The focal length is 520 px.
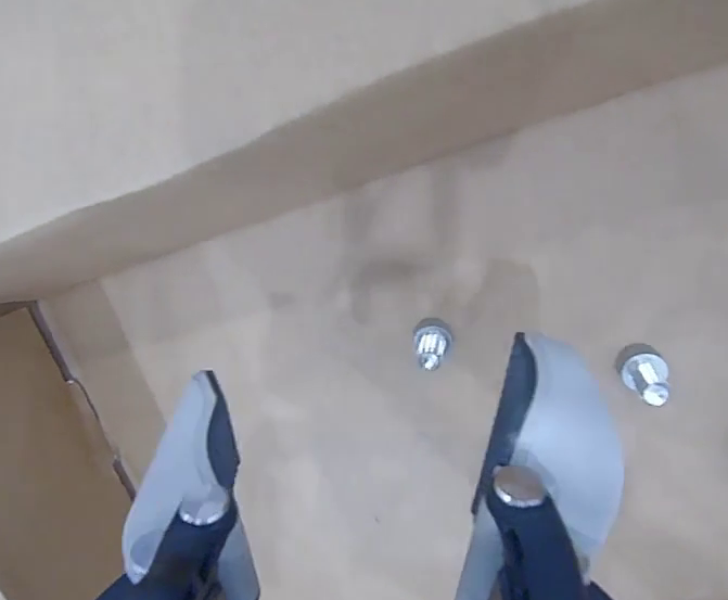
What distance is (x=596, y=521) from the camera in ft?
0.28

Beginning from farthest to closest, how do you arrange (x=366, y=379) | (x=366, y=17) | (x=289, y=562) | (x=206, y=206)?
(x=289, y=562)
(x=366, y=379)
(x=206, y=206)
(x=366, y=17)

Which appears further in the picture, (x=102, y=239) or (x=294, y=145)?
(x=102, y=239)

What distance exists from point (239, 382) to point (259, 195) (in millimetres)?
75

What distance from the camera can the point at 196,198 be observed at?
0.12 m

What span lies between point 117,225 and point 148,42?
0.04 m

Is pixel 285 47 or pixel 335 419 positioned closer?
pixel 285 47

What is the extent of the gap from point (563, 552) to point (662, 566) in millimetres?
132

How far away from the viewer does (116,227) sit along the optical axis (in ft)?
0.42

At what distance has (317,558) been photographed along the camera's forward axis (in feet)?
0.65

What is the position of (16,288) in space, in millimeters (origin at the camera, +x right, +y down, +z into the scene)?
(-110, -5, 161)

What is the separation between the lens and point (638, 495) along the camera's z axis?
0.16m

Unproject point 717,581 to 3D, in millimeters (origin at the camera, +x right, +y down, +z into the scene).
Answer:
(122, 95, 166)

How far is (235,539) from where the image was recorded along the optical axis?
8.3cm

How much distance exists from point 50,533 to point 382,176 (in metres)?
0.17

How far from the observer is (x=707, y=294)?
0.479 feet

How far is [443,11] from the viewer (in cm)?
8.5

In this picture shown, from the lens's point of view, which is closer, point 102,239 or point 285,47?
point 285,47

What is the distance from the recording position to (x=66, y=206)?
11.0cm

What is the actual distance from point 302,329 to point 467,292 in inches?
2.16

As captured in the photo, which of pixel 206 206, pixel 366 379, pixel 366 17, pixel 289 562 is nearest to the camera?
pixel 366 17

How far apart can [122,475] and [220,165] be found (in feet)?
0.52

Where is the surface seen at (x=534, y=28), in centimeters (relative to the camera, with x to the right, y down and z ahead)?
(2.6, -4.1, 8.3)
